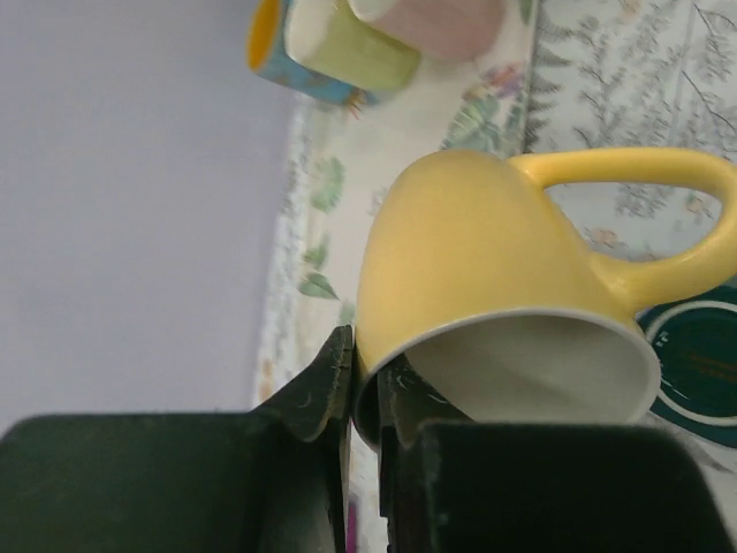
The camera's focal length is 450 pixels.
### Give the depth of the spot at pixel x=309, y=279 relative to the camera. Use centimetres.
The camera is 58.6 cm from the spot at pixel x=309, y=279.

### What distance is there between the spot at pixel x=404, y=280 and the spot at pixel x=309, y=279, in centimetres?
Somewhere around 48.0 cm.

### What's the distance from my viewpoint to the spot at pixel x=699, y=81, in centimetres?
The depth is 26.9 cm.

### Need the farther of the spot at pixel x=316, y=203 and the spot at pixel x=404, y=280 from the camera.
The spot at pixel x=316, y=203 is deeper.

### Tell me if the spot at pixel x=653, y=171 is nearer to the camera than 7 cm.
Nope

